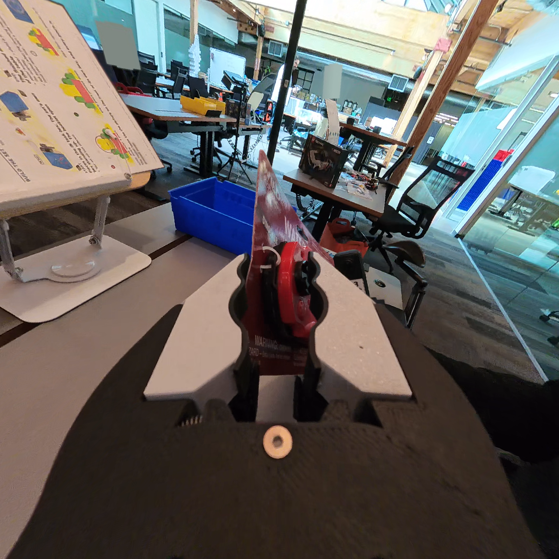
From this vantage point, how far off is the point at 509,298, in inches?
102.2
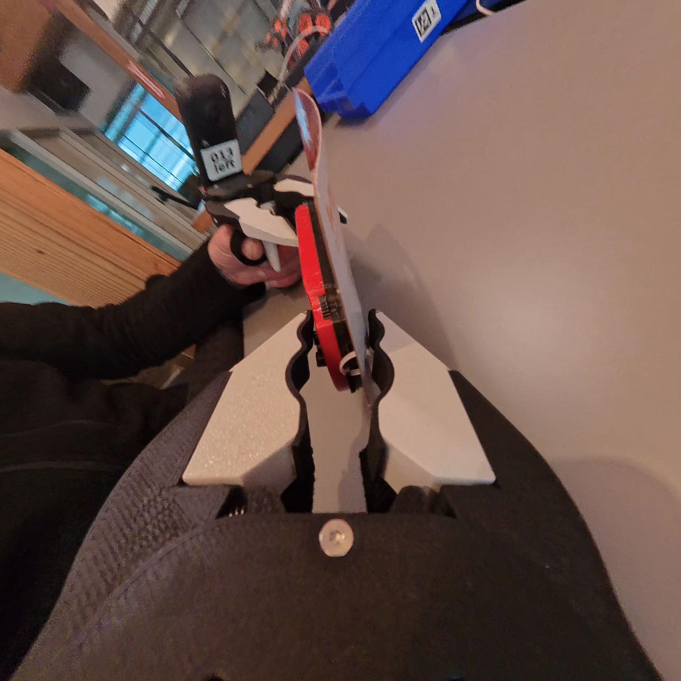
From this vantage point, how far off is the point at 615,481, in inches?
4.0
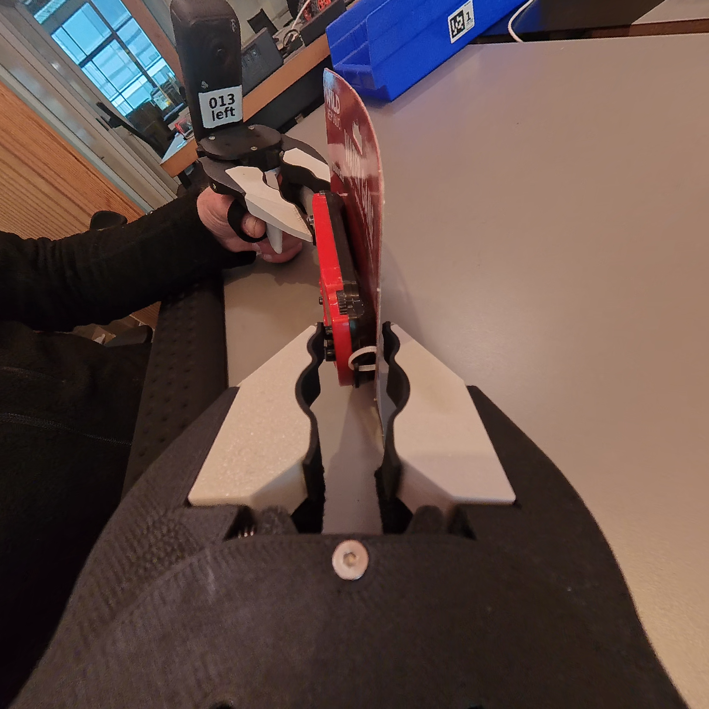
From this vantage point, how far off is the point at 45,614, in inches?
9.1
